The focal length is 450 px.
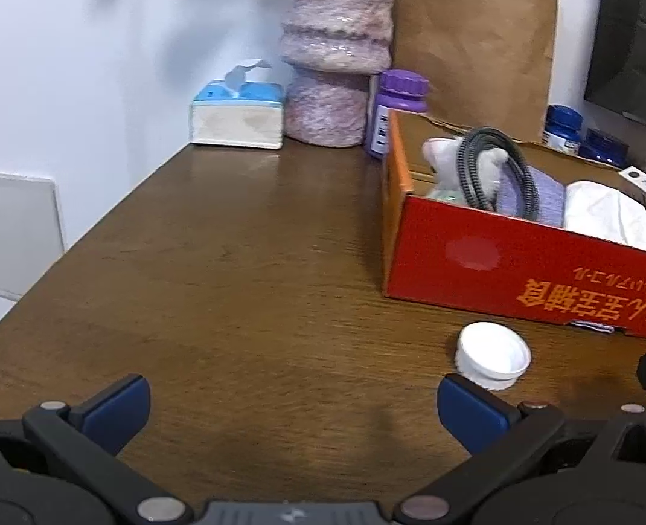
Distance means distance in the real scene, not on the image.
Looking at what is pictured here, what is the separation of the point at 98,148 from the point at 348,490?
0.692 m

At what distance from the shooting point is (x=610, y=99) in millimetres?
460

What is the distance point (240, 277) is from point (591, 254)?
0.218 meters

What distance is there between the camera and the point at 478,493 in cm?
6.3

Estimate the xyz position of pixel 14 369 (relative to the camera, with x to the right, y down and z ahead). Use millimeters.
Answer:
(-155, 54, 184)

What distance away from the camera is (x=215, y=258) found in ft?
0.957

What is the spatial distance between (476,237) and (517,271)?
0.037m

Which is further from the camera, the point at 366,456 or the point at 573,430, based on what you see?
the point at 366,456

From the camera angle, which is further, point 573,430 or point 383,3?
point 383,3

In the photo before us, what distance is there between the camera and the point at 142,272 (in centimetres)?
26.9

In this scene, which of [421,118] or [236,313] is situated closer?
[236,313]

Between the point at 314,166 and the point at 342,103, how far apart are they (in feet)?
0.305

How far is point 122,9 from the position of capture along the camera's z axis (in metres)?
0.545

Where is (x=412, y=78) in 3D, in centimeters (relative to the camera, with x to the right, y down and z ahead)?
(9.9, -20.0, 45.6)

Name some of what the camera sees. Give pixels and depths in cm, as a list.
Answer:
- brown wooden table (238, 257): 29.7 cm
- orange-red cardboard box (540, 281): 25.4 cm

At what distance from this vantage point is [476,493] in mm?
63

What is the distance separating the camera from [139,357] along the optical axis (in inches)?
8.23

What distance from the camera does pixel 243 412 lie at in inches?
7.54
